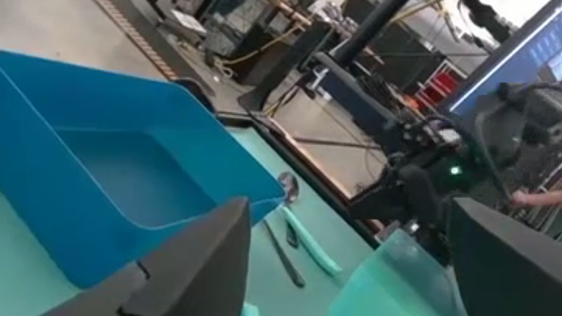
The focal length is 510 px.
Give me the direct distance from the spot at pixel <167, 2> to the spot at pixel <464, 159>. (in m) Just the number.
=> 4.37
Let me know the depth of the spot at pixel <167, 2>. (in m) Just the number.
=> 4.49
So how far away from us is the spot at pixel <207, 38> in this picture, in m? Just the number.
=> 4.42
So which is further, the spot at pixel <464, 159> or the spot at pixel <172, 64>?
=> spot at pixel <172, 64>
